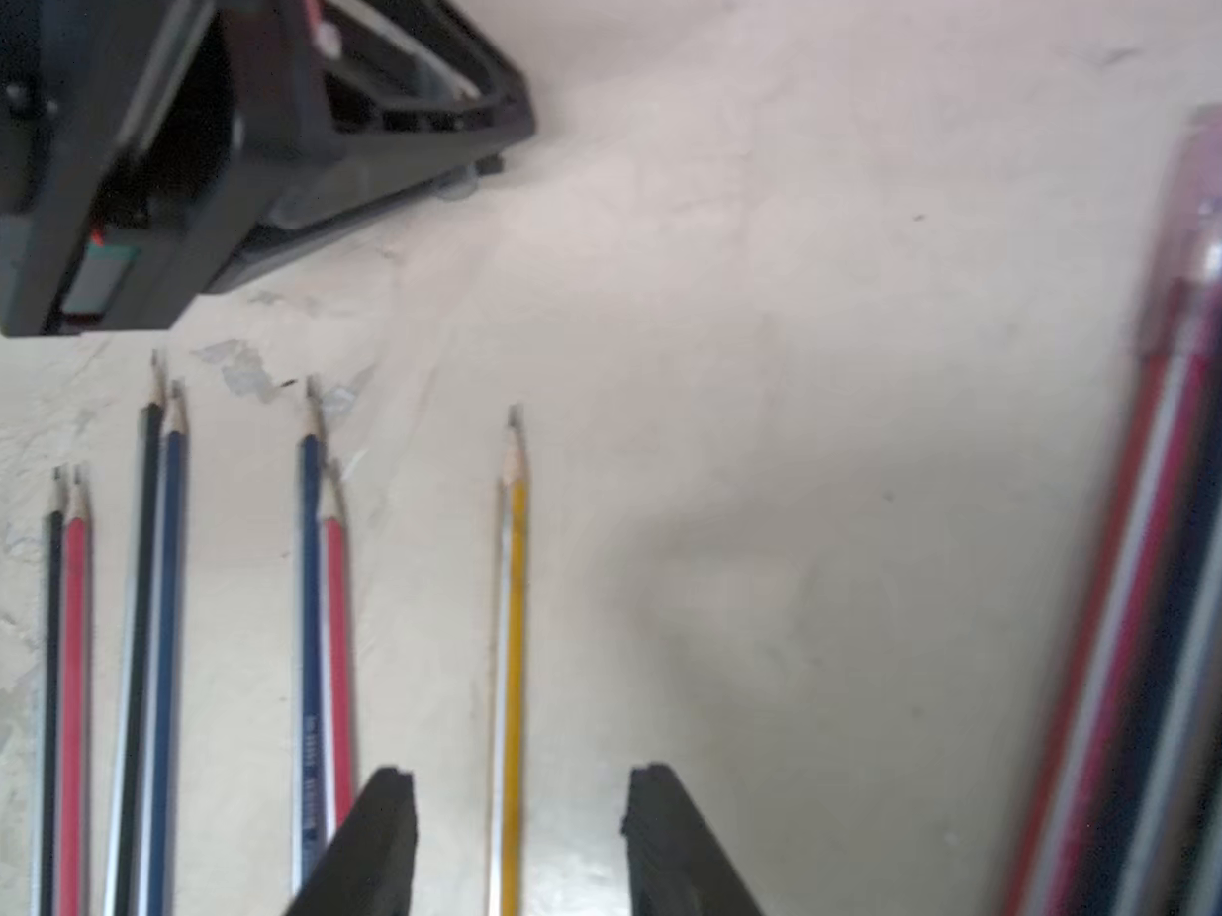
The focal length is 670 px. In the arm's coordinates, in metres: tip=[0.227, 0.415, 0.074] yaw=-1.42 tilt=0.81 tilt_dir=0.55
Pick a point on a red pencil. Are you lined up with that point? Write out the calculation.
Red pencil: pixel (73, 675)
Going straight down, the gripper lands at: (624, 756)
Error right in the image ≈ -0.171 m
Error up in the image ≈ 0.011 m
Image right, in the arm's axes = (cos(yaw), sin(yaw)) = (cos(-1.42), sin(-1.42)) = (0.150, -0.989)
Image up, in the arm's axes = (-sin(yaw), cos(yaw)) = (0.989, 0.150)
Move = error right × image right + error up × image up = -0.171 × (0.150, -0.989) + 0.011 × (0.989, 0.150) = (-0.015, 0.171) m
New position = tip + move = (0.227, 0.415) + (-0.015, 0.171) = (0.212, 0.586) m
Distance to move = √((-0.015)² + 0.171²) = 0.172 m
Lined up (within 0.02 m)? 0.172 ≥ 0.02, so no
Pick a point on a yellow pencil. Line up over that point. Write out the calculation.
Yellow pencil: pixel (509, 679)
Going straight down, the gripper lands at: (624, 756)
Error right in the image ≈ -0.026 m
Error up in the image ≈ 0.014 m
Image right, in the arm's axes = (cos(yaw), sin(yaw)) = (cos(-1.42), sin(-1.42)) = (0.150, -0.989)
Image up, in the arm's axes = (-sin(yaw), cos(yaw)) = (0.989, 0.150)
Move = error right × image right + error up × image up = -0.026 × (0.150, -0.989) + 0.014 × (0.989, 0.150) = (0.010, 0.028) m
New position = tip + move = (0.227, 0.415) + (0.010, 0.028) = (0.237, 0.443) m
Distance to move = √(0.010² + 0.028²) = 0.030 m
Already lined up (within 0.02 m)? 0.030 ≥ 0.02, so no
